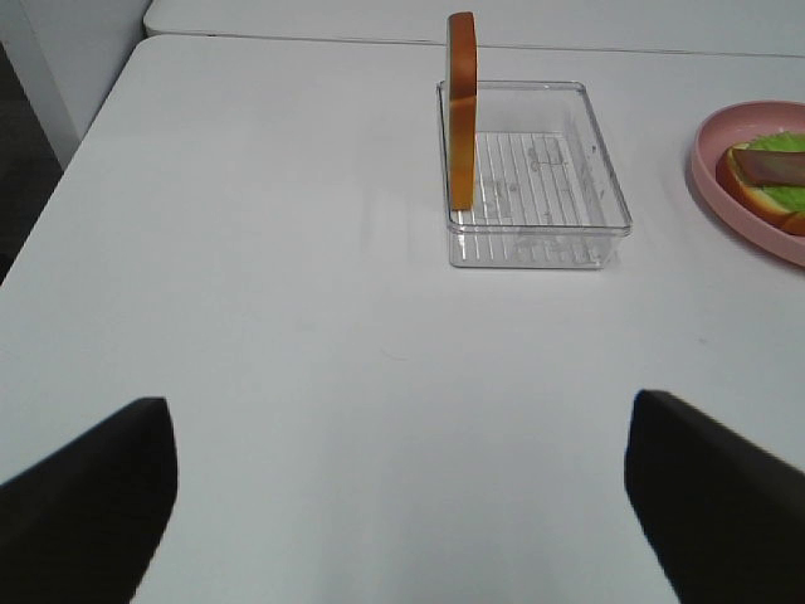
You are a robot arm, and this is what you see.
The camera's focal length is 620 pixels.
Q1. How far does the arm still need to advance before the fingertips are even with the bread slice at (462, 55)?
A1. ~0.369 meters

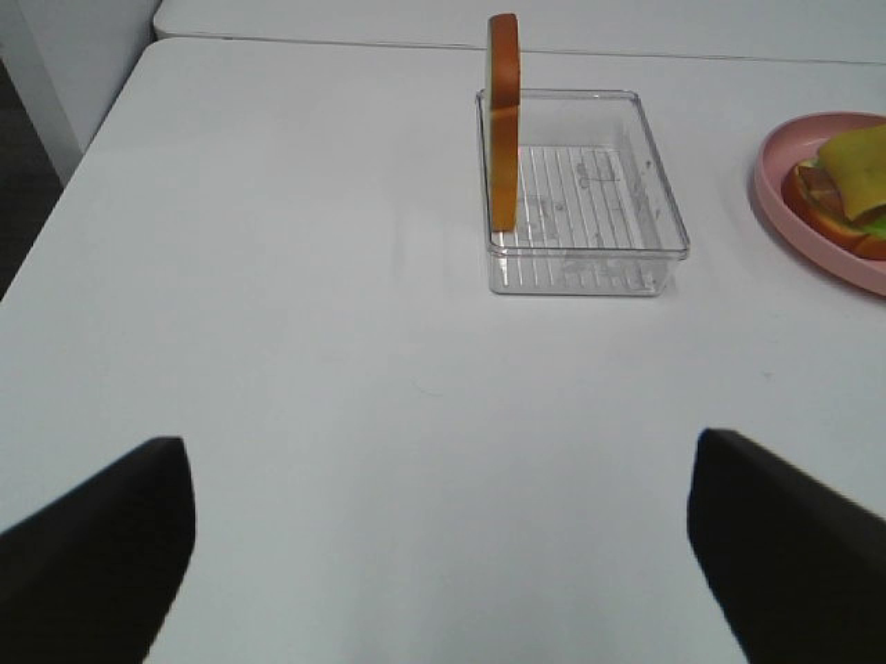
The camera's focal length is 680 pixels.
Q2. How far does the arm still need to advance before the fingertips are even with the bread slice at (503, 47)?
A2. ~0.381 meters

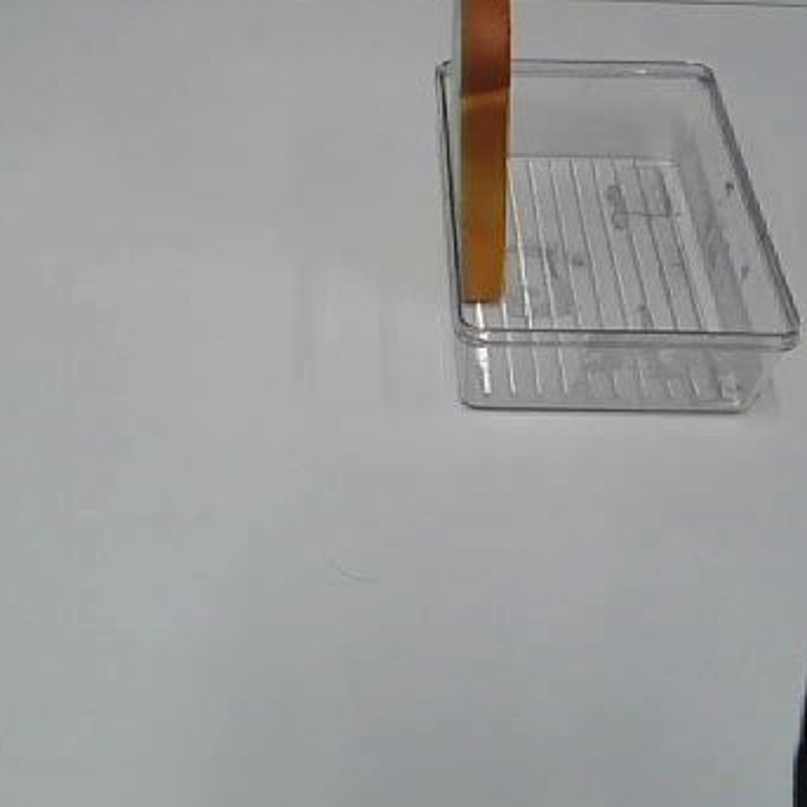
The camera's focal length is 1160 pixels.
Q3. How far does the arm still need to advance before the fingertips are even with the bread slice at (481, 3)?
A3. ~0.374 meters

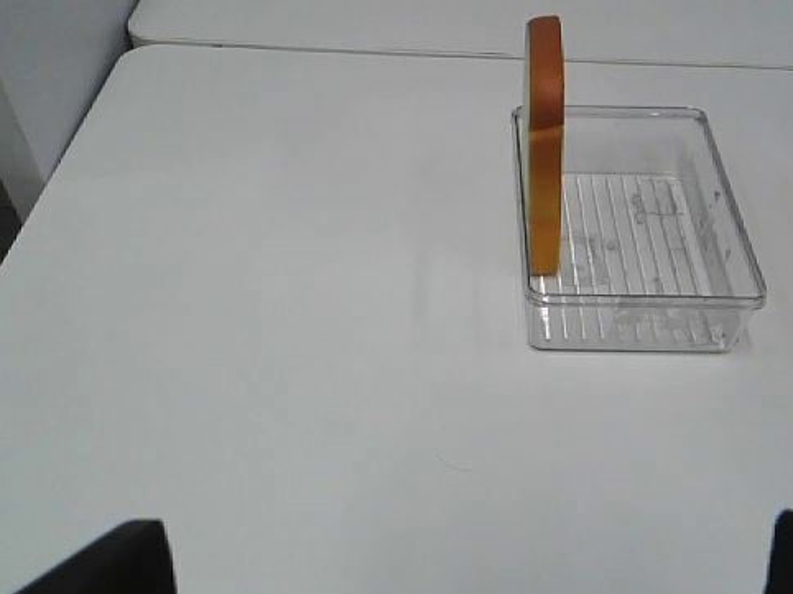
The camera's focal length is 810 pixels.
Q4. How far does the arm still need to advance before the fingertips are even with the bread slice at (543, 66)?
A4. ~0.373 meters

